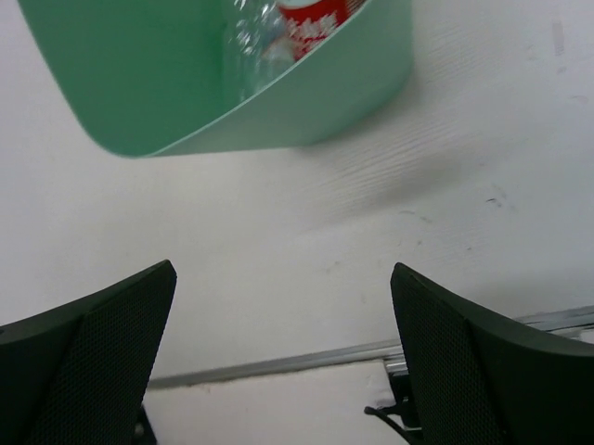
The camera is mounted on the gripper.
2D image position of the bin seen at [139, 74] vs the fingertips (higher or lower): higher
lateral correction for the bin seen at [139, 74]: left
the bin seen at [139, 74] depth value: 26 centimeters
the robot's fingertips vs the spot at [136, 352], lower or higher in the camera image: higher
